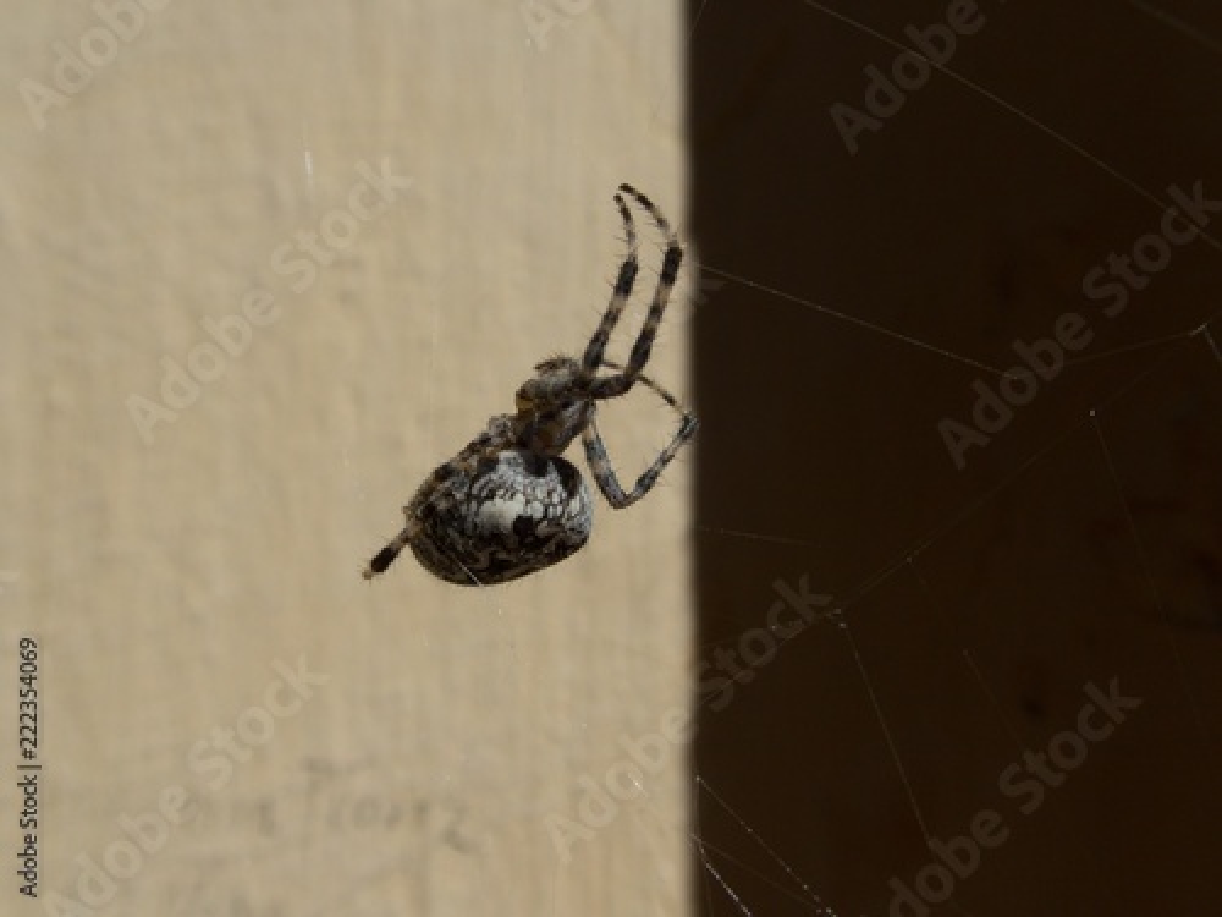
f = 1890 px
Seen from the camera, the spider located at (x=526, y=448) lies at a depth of 0.124 m.
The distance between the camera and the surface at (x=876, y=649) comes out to 0.136 m.
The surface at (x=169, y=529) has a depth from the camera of 0.130 m.
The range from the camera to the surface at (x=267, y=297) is 0.132 m.
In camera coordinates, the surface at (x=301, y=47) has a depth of 0.133 m.
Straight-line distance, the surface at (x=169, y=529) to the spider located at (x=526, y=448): 0.026 m.
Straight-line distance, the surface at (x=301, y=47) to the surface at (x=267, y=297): 0.018 m.
